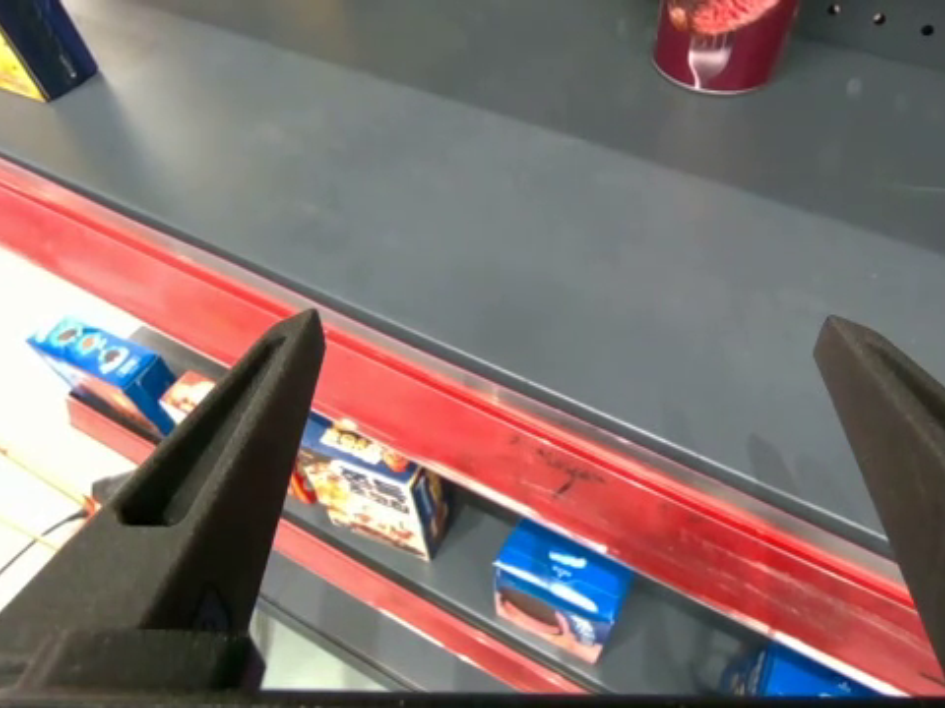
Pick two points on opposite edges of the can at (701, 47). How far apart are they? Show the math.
Physical size ≈ 6.9 cm
Endpoints: (654, 47), (782, 47)
Apparent size = 782 - 654 = 128 px
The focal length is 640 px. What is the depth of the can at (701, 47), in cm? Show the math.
Depth = focal length × physical size / apparent size = 640 × 6.9 / 128 = 34.5 cm
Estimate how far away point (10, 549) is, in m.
1.12
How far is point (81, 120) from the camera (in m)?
0.33
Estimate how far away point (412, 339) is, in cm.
26.1
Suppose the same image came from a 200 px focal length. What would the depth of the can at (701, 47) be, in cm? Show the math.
Depth = focal length × physical size / apparent size = 200 × 6.9 / 128 = 10.8 cm
